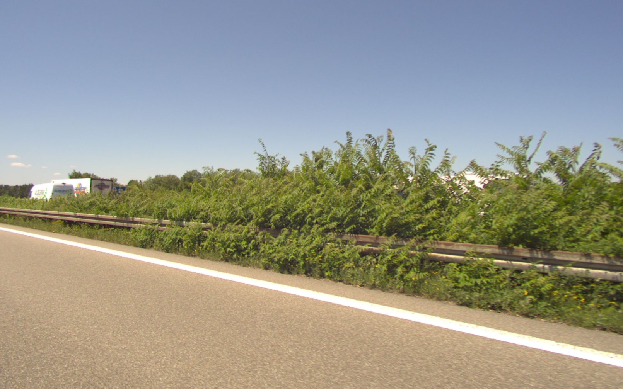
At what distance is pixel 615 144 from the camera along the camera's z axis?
639 cm

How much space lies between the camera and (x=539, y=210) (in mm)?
6077

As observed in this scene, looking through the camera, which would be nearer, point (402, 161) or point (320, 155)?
point (402, 161)

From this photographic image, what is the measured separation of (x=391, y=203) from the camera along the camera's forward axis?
6.82 meters

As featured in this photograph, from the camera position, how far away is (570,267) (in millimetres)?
4840

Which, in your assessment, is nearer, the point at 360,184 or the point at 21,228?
the point at 360,184

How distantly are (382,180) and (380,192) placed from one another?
1088 mm

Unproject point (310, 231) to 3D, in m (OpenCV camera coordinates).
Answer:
(-0.03, 0.67, 7.21)

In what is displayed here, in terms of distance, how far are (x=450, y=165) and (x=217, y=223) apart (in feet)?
17.2

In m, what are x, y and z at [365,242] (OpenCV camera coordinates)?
(0.90, 0.79, 6.63)

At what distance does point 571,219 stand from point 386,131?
4265 mm

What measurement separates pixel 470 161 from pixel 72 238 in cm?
1217

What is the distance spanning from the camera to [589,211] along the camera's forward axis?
16.8 ft

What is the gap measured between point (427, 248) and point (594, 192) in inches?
90.1

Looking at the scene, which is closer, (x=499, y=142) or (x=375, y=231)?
(x=375, y=231)

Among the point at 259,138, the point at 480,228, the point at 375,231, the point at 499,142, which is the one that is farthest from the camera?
the point at 259,138

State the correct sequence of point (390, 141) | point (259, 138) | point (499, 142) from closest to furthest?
point (499, 142)
point (390, 141)
point (259, 138)

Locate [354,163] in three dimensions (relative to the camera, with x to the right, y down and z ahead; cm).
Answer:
(85, -60, 775)

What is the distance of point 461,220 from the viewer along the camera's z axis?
6.15m

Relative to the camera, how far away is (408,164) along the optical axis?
8.47m

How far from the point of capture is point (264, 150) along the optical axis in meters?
9.91

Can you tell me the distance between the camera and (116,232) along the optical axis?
12928mm

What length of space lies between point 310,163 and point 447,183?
3.41 metres
